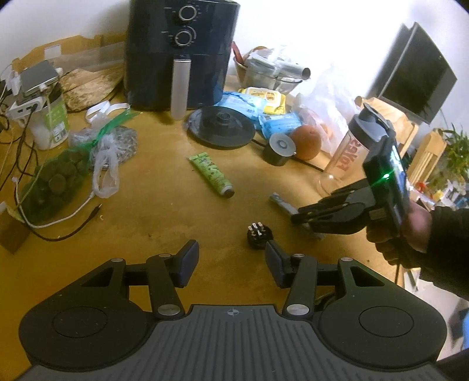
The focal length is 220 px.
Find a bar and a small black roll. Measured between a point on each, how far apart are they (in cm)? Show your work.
Bar: at (280, 202), depth ≈ 33.1 cm
Small black roll: at (278, 149), depth ≈ 37.3 cm
Difference in the image plane ≈ 9.1 cm
Depth difference = 37.3 - 33.1 = 4.2 cm
Total distance = √(difference in the image plane² + depth difference²) = √(9.1² + 4.2²) = 10.0 cm
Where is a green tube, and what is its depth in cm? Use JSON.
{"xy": [211, 176], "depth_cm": 33.6}
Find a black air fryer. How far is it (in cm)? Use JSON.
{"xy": [182, 53], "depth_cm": 33.3}
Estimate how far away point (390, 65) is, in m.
0.662
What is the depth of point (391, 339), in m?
0.039
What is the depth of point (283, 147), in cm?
37.7
